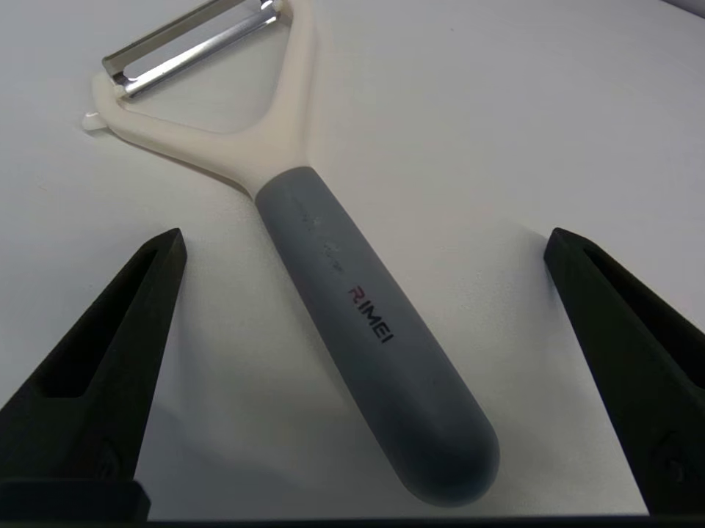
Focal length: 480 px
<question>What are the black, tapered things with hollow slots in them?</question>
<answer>They are the fingers of the gripper.</answer>
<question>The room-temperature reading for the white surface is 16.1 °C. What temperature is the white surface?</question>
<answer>The white surface is at 16.1 °C.</answer>
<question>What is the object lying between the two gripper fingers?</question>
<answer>A vegetable peeler</answer>
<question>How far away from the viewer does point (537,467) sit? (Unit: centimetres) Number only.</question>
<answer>12.5</answer>
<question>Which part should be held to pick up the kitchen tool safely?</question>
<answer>Hold it by the grey handle and keep clear of the metal blade.</answer>
